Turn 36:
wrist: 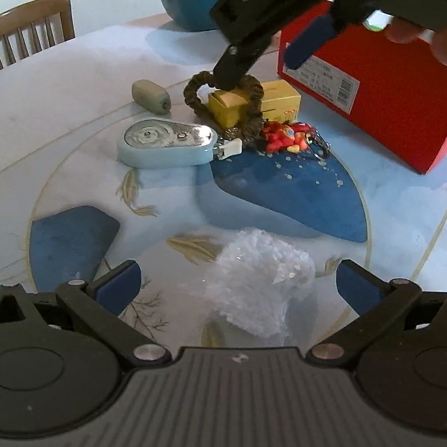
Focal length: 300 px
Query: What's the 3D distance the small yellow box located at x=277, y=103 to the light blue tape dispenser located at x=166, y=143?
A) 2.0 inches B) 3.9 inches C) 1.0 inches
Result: B
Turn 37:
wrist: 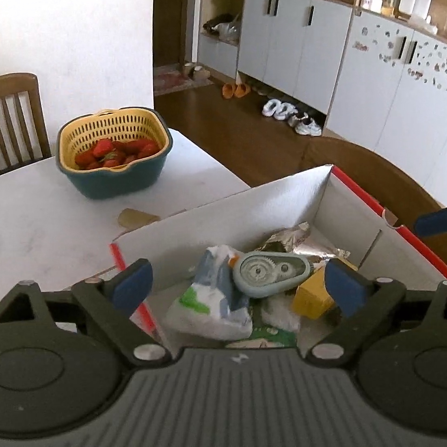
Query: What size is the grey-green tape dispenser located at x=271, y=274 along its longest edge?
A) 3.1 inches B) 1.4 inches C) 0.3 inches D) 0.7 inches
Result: A
